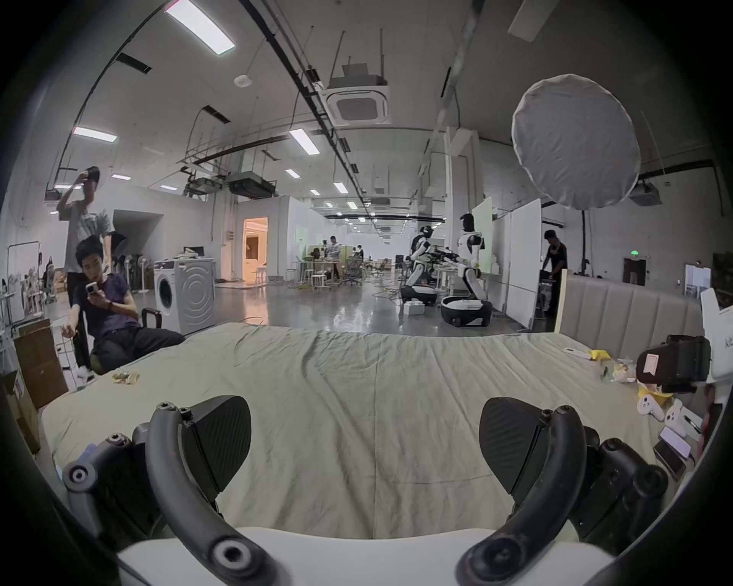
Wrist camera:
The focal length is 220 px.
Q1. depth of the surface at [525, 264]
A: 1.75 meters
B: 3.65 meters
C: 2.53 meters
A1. C

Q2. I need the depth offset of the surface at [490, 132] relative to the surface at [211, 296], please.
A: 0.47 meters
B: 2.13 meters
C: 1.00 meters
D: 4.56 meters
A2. B

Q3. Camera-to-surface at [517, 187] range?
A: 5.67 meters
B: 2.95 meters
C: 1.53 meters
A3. A

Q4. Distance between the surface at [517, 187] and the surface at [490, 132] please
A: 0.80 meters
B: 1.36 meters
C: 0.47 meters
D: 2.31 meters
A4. D

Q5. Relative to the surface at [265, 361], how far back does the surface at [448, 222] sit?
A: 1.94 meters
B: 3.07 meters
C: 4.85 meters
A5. C

